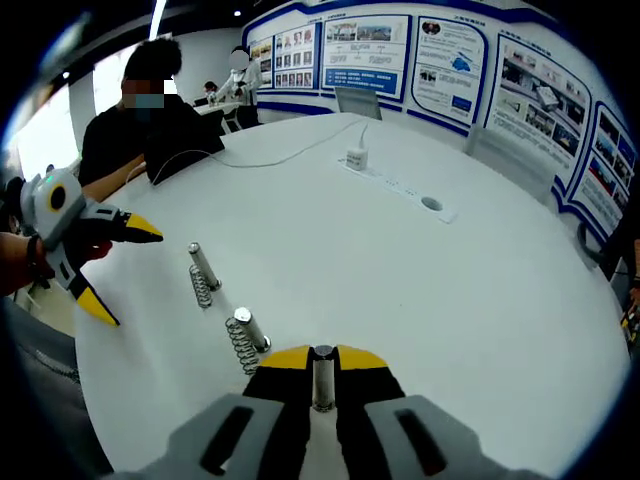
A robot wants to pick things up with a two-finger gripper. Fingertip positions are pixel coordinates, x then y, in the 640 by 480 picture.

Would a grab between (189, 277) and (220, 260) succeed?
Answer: Yes

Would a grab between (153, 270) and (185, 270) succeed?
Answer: No

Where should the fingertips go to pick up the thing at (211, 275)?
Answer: [[186, 273], [216, 253]]

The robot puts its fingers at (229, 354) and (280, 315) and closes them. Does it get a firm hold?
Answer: Yes

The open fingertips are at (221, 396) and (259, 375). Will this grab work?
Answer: No

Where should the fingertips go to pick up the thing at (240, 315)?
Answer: [[235, 344], [272, 322]]

